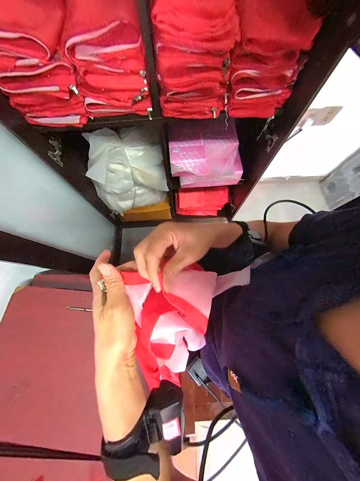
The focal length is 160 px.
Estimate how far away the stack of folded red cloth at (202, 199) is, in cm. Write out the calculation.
Edges: (175, 203), (229, 200)
Physical span ≈ 36.7 cm
Span in the image = √((229 − 175)² + (203 − 200)²) = 54 px
Depth = focal length × physical span ÷ span in the image = 160 × 36.7 ÷ 54 = 108.7 cm
